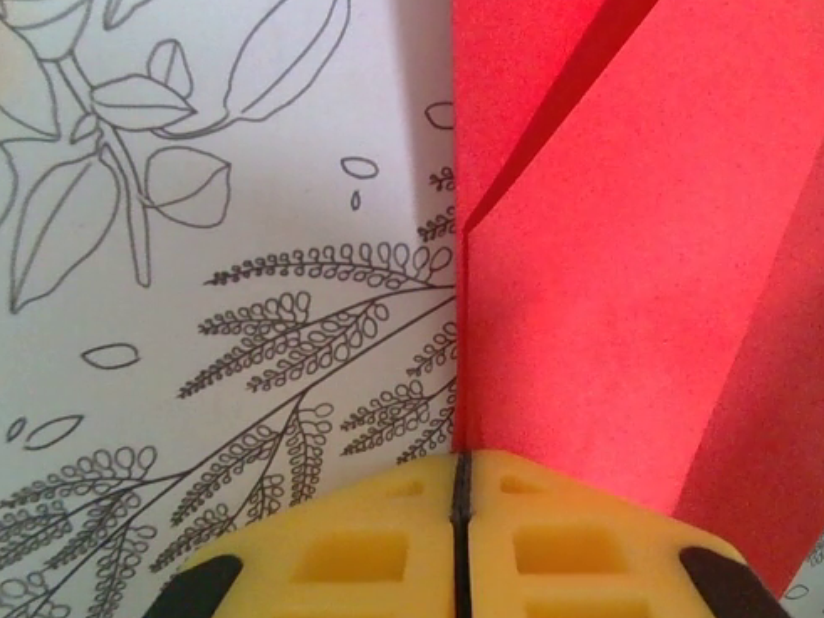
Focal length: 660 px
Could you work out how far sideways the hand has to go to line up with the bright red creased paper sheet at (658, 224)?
Roughly 0.028 m to the right for the bright red creased paper sheet at (658, 224).

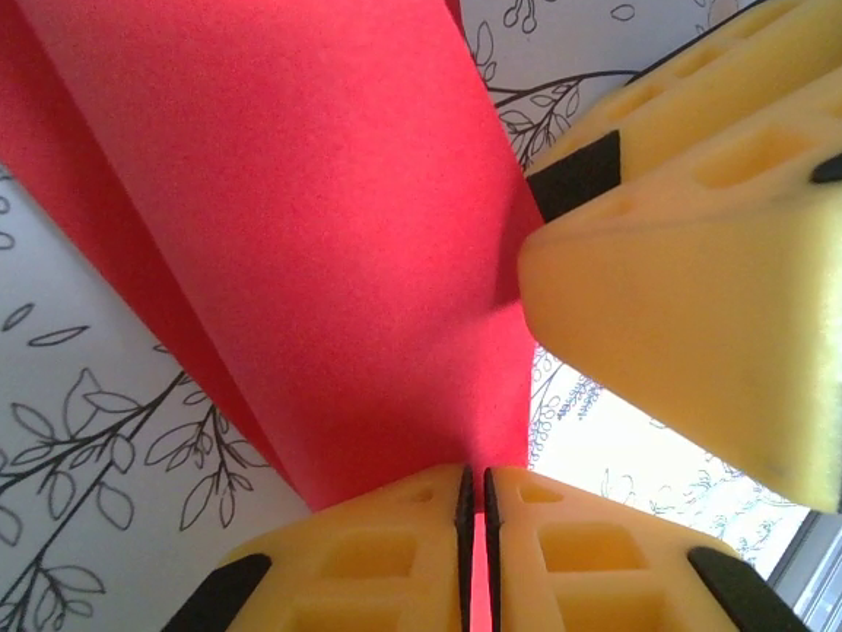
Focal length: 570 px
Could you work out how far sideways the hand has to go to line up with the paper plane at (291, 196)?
Roughly 0.024 m to the left for the paper plane at (291, 196).

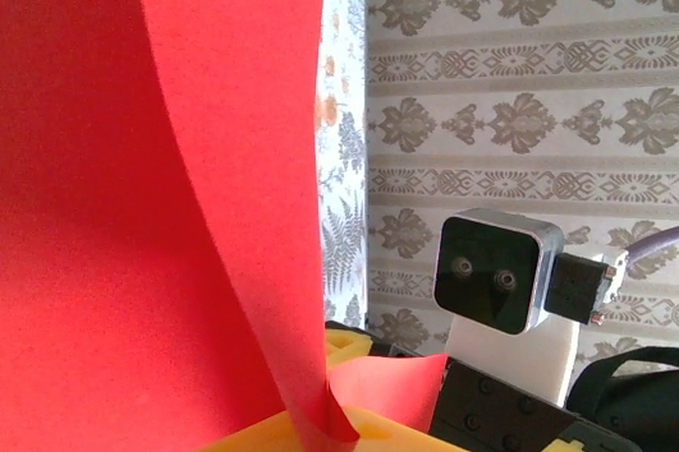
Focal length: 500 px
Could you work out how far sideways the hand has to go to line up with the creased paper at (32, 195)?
Roughly 0.067 m to the left for the creased paper at (32, 195).

